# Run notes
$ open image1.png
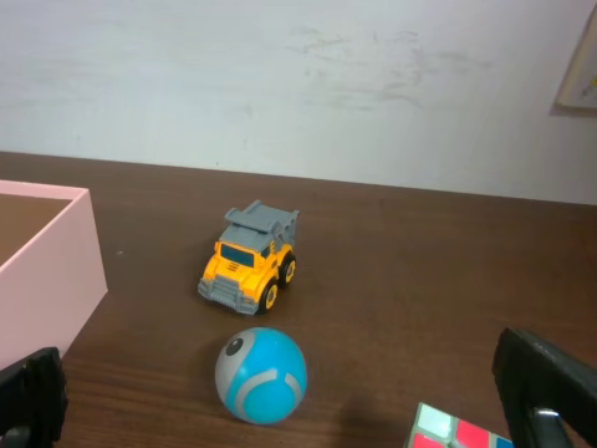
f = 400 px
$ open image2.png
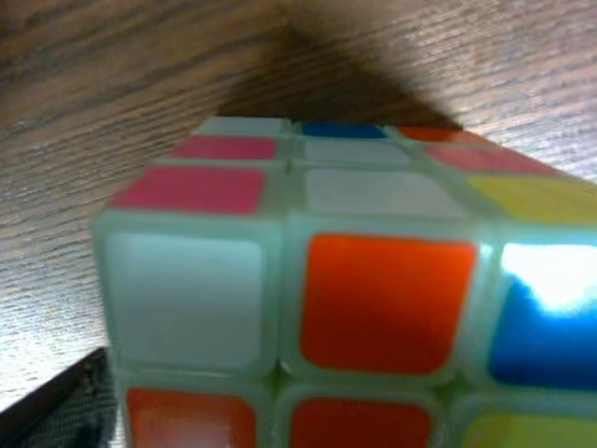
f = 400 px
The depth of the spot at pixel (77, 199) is 95 millimeters.
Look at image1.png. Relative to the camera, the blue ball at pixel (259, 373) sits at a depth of 236 millimeters.
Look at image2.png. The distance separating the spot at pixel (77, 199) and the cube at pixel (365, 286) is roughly 83 millimeters.
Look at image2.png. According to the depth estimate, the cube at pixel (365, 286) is 40 millimeters from the camera.
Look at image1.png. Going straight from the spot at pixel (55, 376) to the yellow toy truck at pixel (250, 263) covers 250 millimeters.
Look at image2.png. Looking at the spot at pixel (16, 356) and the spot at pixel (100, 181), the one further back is the spot at pixel (16, 356).
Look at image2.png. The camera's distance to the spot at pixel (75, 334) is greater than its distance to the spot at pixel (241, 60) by 27 millimeters.
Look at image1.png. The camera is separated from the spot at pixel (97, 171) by 576 millimeters.
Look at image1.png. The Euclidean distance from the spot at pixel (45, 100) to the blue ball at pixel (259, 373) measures 563 millimeters.
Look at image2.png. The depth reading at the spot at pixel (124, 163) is 91 millimeters.
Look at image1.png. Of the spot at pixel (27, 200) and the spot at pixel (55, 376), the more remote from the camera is the spot at pixel (27, 200).
